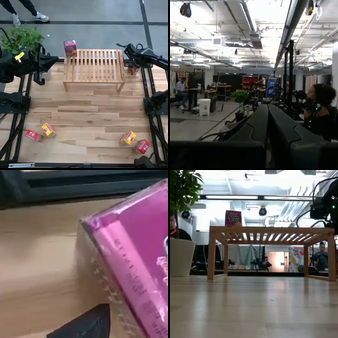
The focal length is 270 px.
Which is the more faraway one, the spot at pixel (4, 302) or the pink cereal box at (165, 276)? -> The spot at pixel (4, 302)
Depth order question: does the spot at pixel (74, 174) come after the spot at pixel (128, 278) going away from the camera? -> Yes
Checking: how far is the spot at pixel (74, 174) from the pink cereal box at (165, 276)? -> 149 mm
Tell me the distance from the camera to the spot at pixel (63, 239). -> 221 mm
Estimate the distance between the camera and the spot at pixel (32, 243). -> 221 mm
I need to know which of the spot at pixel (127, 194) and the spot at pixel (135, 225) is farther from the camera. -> The spot at pixel (127, 194)
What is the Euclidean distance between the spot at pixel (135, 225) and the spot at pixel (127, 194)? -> 131 mm
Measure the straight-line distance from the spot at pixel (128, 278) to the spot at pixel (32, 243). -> 135 mm
